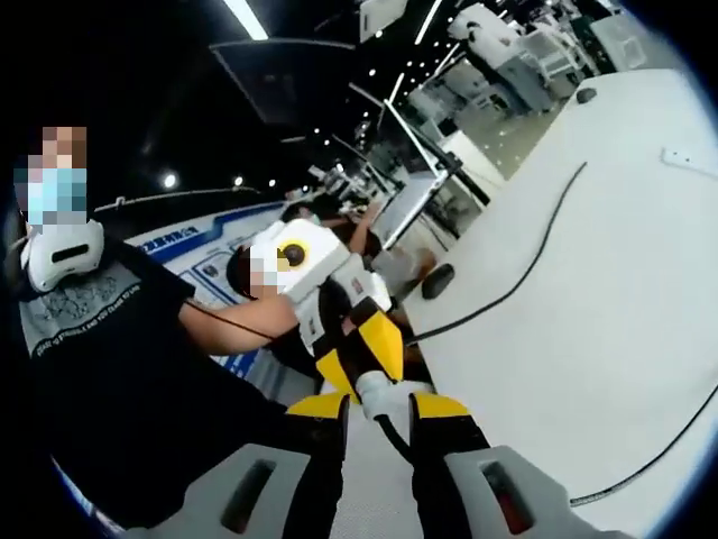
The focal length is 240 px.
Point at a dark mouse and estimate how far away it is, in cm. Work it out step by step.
Position in the image: (440, 277)
Opposite edges: (422, 296), (452, 266)
Apparent size = sqrt((452 - 422)^2 + (296 - 266)^2) = 42 px
True size ≈ 9.7 cm
Depth = focal length * true size / apparent size = 240 * 9.7 / 42 = 55.4 cm
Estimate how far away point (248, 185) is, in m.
3.285
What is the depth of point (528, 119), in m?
2.177
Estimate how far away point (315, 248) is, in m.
0.210
